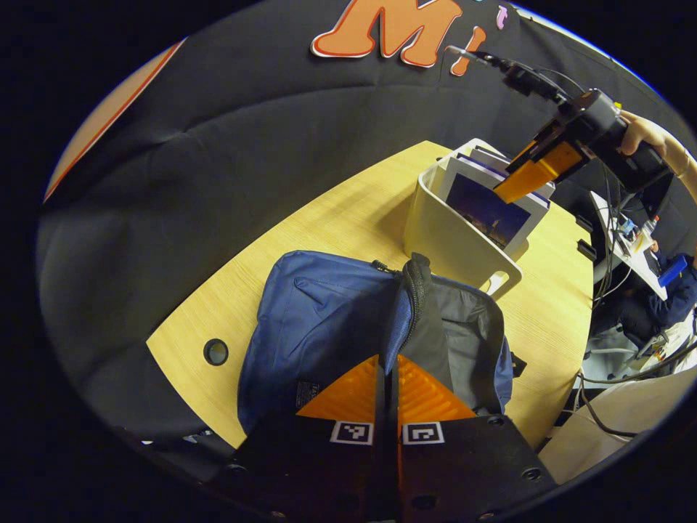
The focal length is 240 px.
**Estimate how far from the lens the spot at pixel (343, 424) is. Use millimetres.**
66 millimetres, roughly.

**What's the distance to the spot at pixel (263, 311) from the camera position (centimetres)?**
The depth is 27.1 centimetres.

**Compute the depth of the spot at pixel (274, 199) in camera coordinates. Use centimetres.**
43.0 centimetres or so.

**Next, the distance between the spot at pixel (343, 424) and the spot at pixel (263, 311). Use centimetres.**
Somewhere around 22.9 centimetres.

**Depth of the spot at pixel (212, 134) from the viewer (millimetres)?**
Somewhere near 216 millimetres.

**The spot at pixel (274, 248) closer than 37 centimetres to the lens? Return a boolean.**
False

